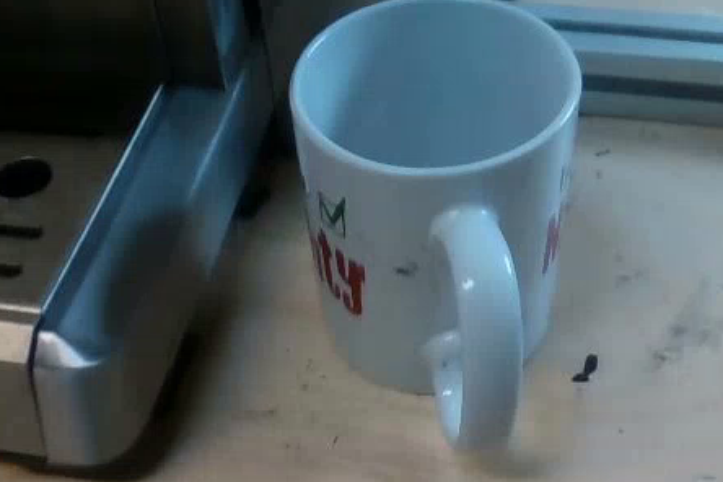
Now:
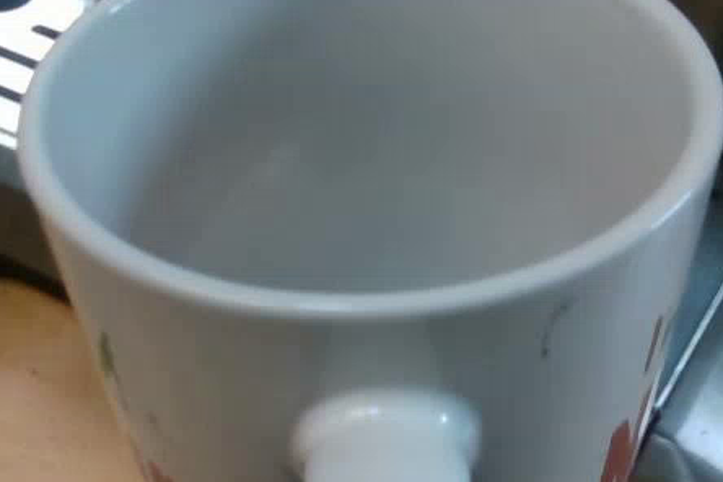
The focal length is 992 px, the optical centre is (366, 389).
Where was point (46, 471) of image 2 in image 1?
out of view
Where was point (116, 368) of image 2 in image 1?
moved
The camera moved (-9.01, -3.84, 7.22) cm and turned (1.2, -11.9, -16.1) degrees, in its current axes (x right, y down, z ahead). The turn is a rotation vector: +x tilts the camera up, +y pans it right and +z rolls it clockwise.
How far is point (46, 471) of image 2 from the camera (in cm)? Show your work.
Match in image 1: out of view, so can't triangulate
Estimated depth: about 29.3 cm
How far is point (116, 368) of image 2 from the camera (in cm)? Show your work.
Match in image 1: it moved, so can't triangulate
Estimated depth: about 12.5 cm
